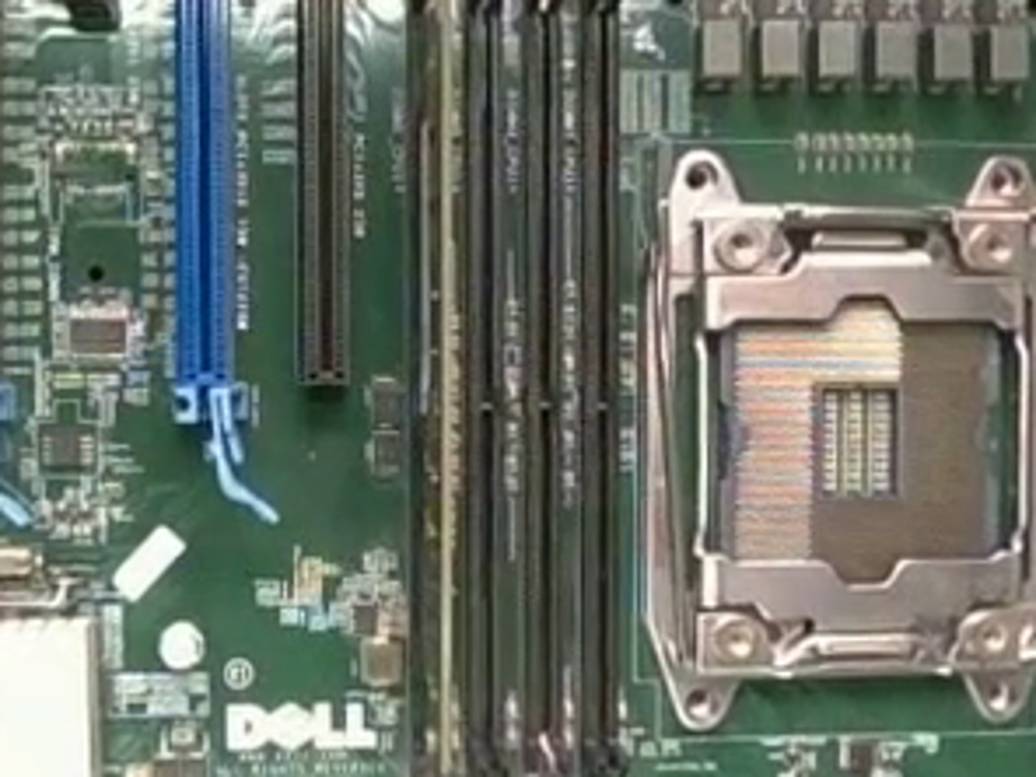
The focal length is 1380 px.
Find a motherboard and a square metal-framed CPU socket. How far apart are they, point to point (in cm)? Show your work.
Motherboard: pixel (449, 117), depth ≈ 23.8 cm
Square metal-framed CPU socket: pixel (855, 362), depth ≈ 24.5 cm
Gap across the image ≈ 8.4 cm
Depth gap = 24.5 - 23.8 = 0.7 cm
Distance = sqrt(gap across the image^2 + depth gap^2) = sqrt(8.4^2 + 0.7^2) = 8.4 cm
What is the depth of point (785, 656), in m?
0.24
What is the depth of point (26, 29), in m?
0.24
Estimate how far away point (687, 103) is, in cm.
24.5
